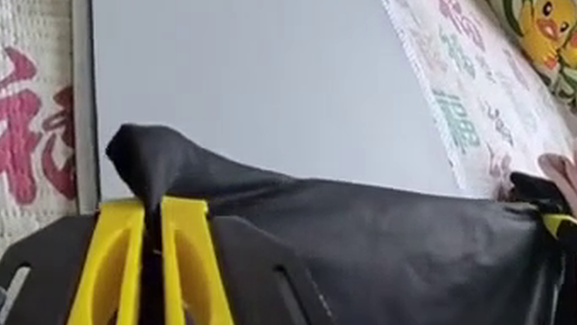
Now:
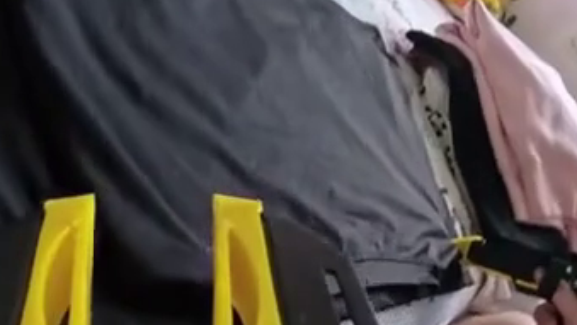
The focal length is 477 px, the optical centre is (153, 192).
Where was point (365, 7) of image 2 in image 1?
[472, 151]
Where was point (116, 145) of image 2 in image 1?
out of view
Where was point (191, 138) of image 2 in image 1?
out of view
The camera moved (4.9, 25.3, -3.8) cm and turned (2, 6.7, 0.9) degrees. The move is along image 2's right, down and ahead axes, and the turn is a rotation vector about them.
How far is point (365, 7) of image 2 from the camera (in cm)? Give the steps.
Match in image 1: (472, 151)
Lens distortion: too large to triangulate
Depth by eye ≈ 69.5 cm
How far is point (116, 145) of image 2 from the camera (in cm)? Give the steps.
Match in image 1: out of view, so can't triangulate
Depth by eye ≈ 23.6 cm
